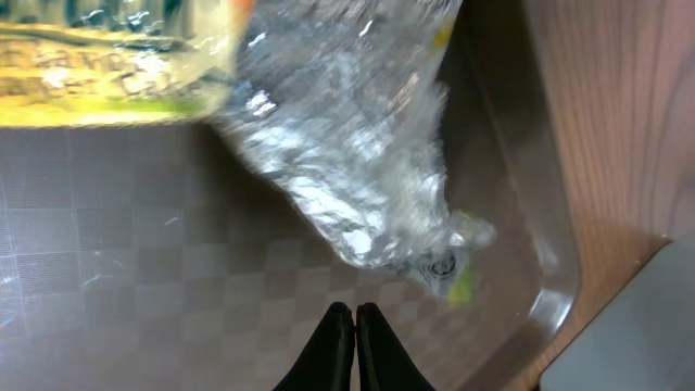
Question: What translation, sideways and vertical only, points the jaws at the wrapper near (329, 118)?
Options: left: 0 cm, up: 5 cm | left: 0 cm, down: 5 cm
Answer: left: 0 cm, up: 5 cm

Question: Is the wrapper near (329, 118) still farther away than 0.8 cm along the line the tool tip is pointing?
Options: No | Yes
Answer: Yes

